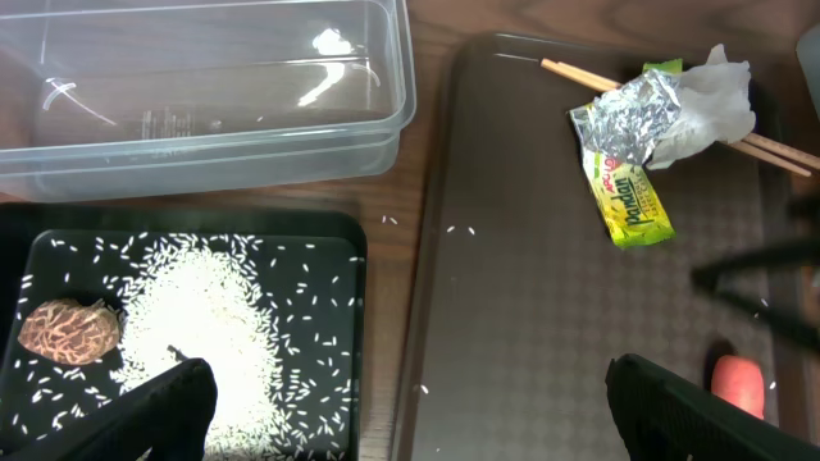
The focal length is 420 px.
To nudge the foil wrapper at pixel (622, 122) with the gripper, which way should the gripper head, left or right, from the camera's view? right
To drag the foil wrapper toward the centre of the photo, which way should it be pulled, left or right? left
